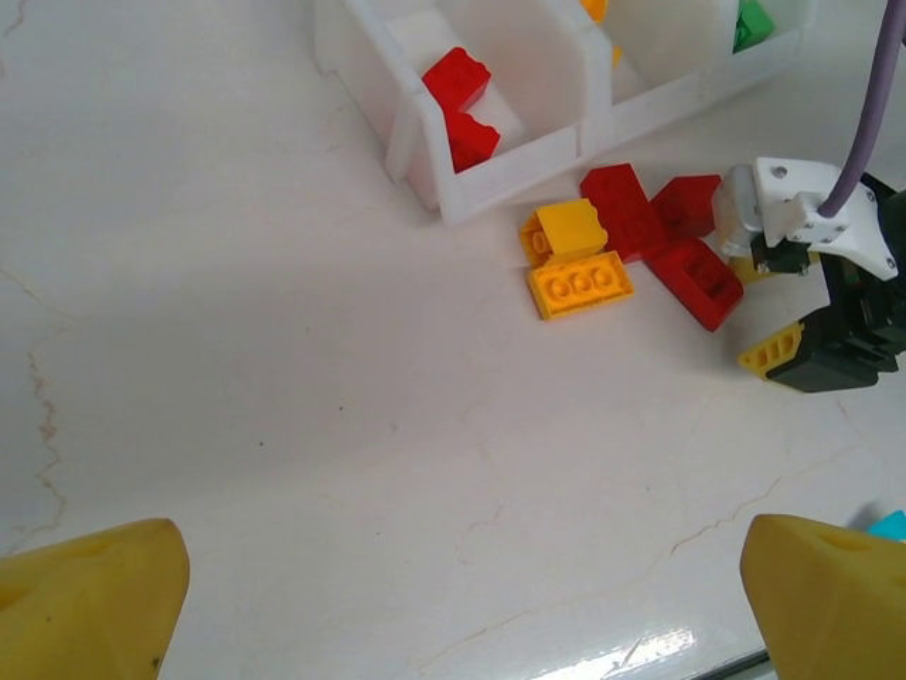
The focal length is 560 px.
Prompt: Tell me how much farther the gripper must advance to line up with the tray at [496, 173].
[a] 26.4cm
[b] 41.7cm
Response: a

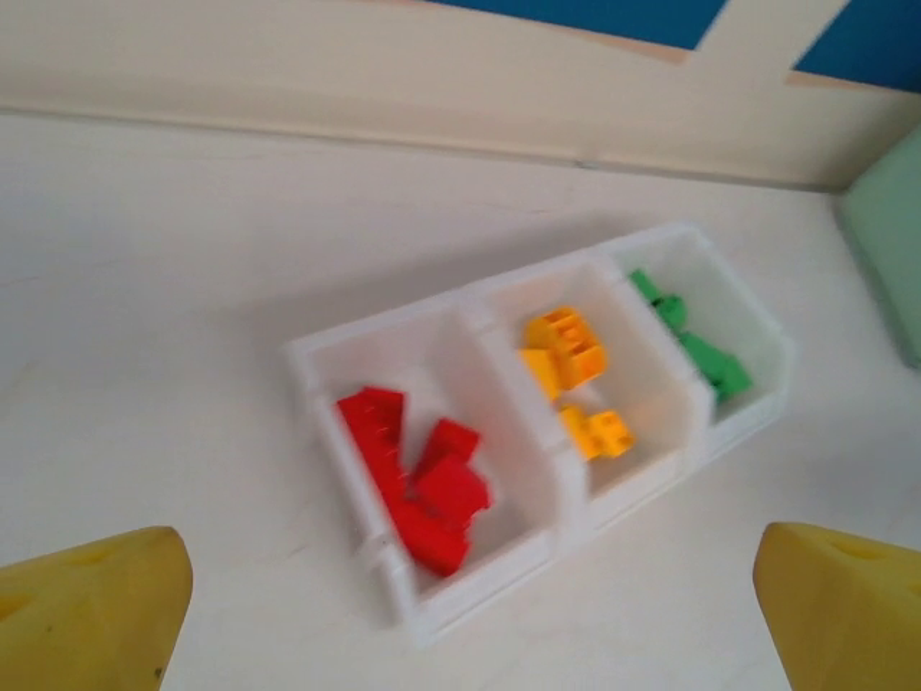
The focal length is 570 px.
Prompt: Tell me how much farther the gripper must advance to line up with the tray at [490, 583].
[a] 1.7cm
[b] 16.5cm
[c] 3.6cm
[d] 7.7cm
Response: b

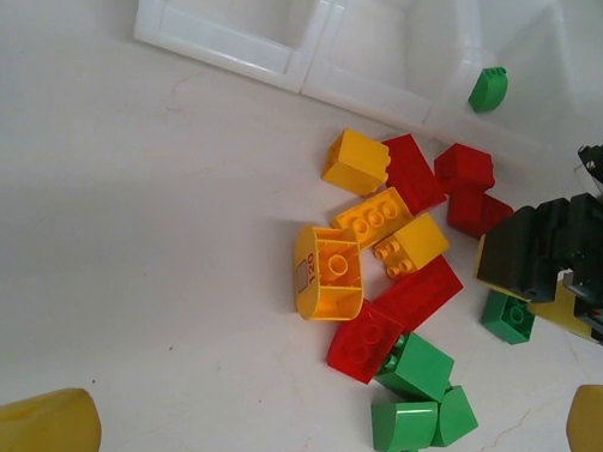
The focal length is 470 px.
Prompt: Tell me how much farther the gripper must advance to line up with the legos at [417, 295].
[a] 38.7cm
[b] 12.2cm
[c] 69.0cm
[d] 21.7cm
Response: d

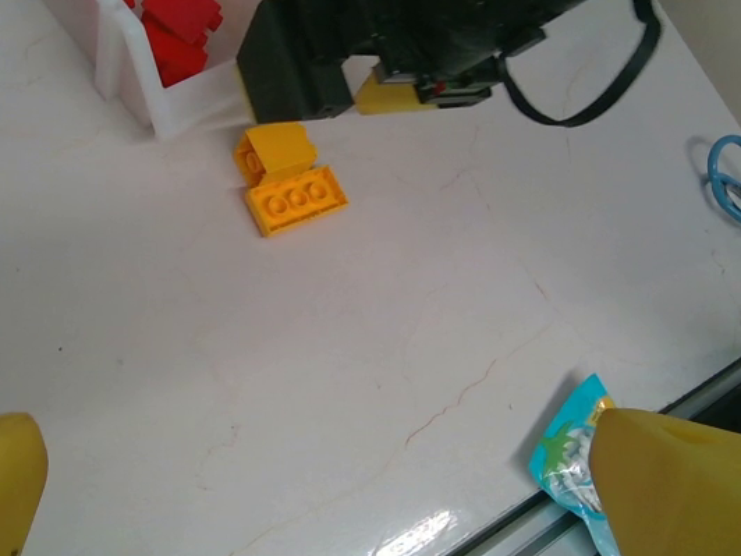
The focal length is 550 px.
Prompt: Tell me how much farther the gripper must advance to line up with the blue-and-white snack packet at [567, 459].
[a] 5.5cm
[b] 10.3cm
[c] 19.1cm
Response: c

